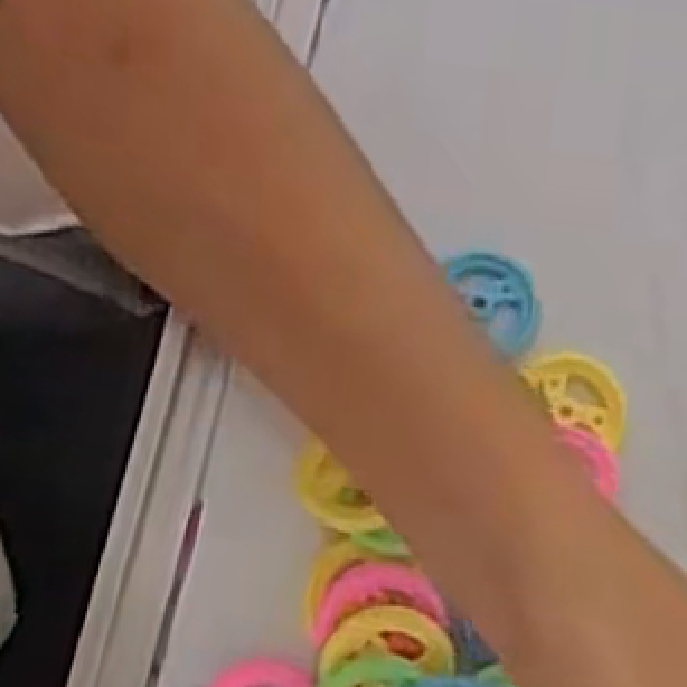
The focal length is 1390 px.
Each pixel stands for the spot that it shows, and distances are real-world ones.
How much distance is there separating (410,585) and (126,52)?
0.434ft

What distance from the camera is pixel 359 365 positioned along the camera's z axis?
26.2cm

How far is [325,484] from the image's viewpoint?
1.037 feet

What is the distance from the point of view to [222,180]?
28.4 centimetres

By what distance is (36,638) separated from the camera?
0.477 m

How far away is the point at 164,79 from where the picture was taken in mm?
295

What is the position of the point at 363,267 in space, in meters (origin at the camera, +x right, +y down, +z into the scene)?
(0.004, -0.015, 0.264)

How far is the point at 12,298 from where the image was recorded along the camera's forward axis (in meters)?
0.560

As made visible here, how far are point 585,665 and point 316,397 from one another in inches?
3.33

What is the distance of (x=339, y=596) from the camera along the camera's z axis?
31.3 cm

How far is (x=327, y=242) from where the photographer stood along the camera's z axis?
0.885ft

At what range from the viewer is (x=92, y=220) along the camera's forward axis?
0.331 m

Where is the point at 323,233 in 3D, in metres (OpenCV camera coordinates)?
(-0.004, -0.022, 0.272)

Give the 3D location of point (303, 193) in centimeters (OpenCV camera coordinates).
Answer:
(-0.8, -3.0, 27.9)
